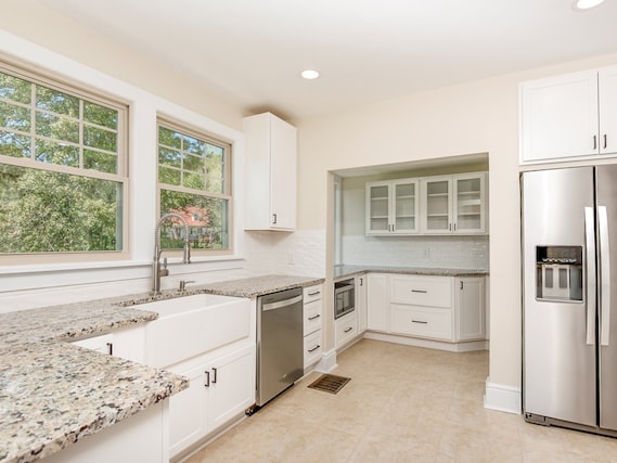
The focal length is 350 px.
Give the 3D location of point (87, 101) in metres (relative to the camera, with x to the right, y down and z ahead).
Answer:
(-1.38, -0.81, 2.23)

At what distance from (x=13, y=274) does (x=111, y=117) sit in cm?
115

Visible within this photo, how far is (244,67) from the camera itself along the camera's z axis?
259cm

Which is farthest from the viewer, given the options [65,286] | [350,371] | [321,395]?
[350,371]

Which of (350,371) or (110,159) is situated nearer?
(110,159)

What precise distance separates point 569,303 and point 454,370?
4.67 ft

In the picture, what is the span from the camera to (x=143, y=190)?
2.44 meters

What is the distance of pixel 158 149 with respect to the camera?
106 inches

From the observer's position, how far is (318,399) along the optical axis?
2722 mm

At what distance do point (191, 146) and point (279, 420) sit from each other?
2.22 meters

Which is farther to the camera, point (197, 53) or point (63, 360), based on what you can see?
point (197, 53)

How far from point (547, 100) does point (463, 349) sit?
8.75 feet

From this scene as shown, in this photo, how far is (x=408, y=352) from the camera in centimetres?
386

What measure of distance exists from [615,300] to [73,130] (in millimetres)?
3459

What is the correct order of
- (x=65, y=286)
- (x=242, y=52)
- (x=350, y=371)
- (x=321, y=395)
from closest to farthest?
(x=65, y=286) < (x=242, y=52) < (x=321, y=395) < (x=350, y=371)

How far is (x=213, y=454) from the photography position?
204cm

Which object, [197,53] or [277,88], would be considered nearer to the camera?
[197,53]

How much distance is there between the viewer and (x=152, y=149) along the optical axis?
250 cm

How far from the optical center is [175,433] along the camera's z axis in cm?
186

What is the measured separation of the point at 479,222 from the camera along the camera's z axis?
4.12m

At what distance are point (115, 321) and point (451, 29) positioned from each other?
240 centimetres

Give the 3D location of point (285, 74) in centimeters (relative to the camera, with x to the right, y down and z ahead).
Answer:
(-17, -119, 268)

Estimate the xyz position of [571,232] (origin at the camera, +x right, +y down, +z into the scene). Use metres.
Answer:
(1.69, 0.01, 2.24)
